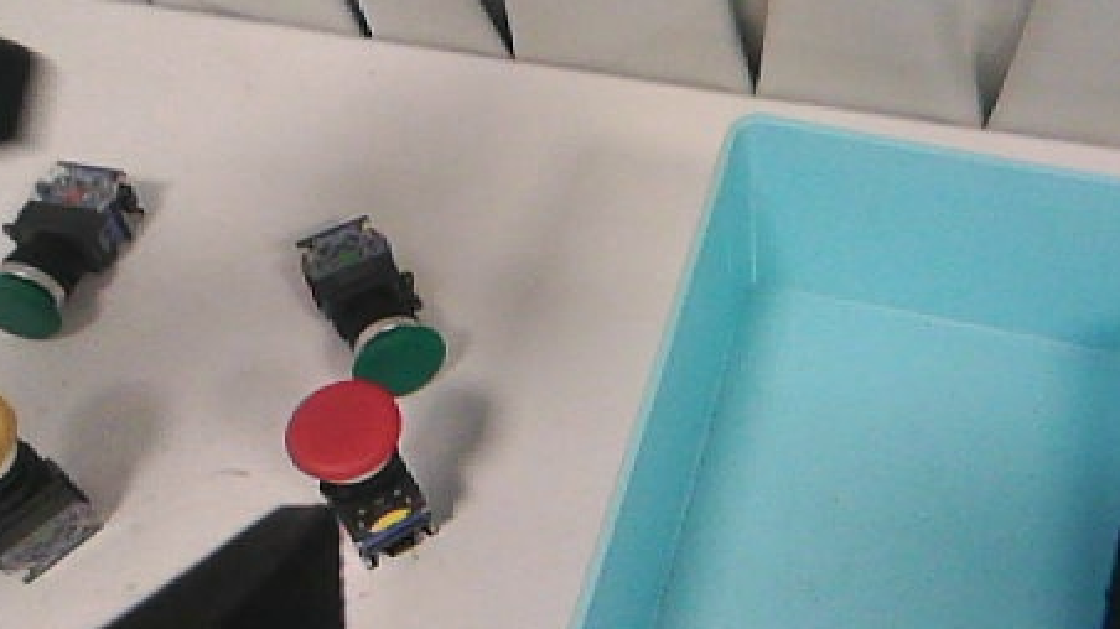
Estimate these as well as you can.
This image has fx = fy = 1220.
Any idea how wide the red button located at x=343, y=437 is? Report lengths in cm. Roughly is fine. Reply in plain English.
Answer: Measured across, the red button located at x=343, y=437 comes to 4 centimetres.
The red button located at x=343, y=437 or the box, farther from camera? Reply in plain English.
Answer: Checking the red button located at x=343, y=437 against the box, the farther from the camera turns out to be the box.
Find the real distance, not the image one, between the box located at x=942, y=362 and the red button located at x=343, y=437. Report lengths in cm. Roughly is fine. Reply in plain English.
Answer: The distance separating the box located at x=942, y=362 and the red button located at x=343, y=437 is roughly 25 centimetres.
